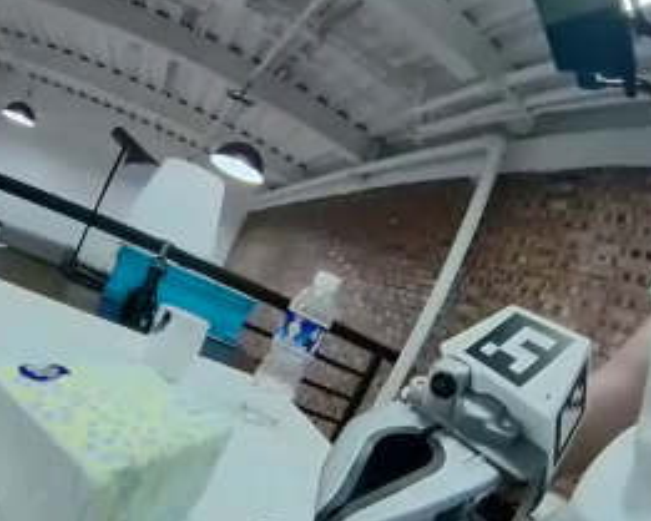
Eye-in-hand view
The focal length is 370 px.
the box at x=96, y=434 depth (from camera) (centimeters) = 11.4
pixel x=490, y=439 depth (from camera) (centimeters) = 20.2
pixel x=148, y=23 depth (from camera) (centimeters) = 299.4
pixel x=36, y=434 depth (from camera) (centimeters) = 10.3
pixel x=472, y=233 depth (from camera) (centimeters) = 244.9
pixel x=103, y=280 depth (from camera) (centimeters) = 101.9
